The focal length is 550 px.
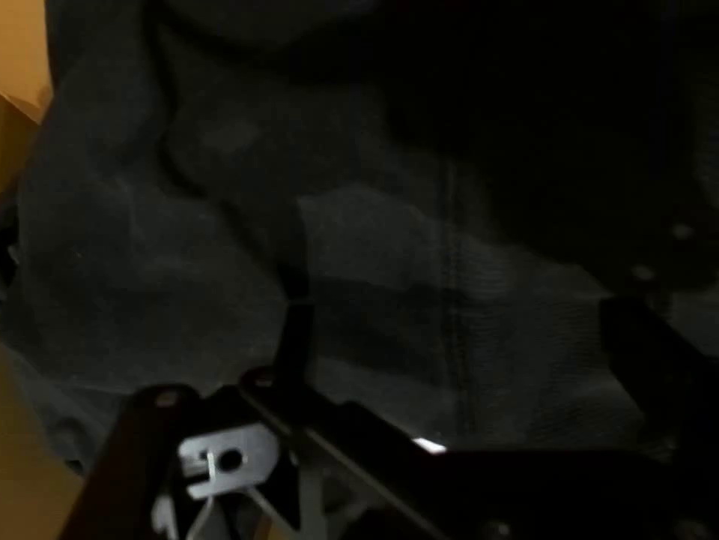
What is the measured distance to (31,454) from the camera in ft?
1.094

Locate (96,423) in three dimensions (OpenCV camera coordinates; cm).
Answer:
(-14.6, 8.5, 30.5)

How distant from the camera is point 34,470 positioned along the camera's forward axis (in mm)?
332

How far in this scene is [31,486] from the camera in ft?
1.078

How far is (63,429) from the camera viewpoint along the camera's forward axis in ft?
1.046

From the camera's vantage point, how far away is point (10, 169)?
37.3 centimetres

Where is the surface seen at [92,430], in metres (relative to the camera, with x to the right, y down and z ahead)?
(-0.150, 0.090, 0.311)

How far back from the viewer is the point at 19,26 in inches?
12.95

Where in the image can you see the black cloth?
(368, 247)

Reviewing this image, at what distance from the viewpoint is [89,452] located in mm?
320

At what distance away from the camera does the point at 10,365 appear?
0.338m
